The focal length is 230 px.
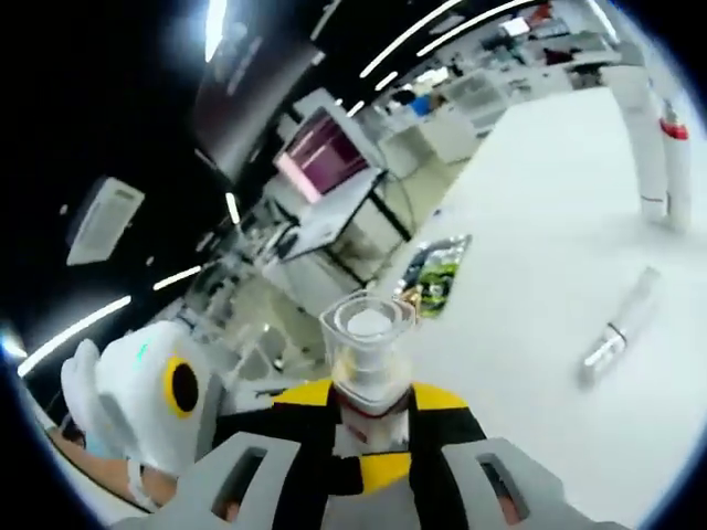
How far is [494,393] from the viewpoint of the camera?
17.5 cm

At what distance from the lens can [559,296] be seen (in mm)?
184

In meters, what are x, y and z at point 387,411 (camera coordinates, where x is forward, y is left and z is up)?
(0.087, -0.008, -0.057)

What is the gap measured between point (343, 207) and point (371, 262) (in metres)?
1.529

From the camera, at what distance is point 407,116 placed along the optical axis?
95.56 inches

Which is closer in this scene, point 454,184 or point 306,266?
point 454,184

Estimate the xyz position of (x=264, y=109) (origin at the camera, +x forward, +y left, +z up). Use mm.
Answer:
(438, 261, 420)

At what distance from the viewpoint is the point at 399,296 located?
14.93 inches

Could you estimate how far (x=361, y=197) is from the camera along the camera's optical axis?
0.515 meters

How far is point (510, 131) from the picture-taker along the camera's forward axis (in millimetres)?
517

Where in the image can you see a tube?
(619, 330)

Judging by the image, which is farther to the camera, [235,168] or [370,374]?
[235,168]

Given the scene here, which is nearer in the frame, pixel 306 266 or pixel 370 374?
pixel 370 374

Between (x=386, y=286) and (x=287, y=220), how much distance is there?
1092mm

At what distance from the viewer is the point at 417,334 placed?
300mm

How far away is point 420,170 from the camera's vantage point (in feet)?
10.376

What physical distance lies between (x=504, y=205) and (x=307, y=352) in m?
1.809

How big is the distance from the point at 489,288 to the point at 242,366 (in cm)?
156.0
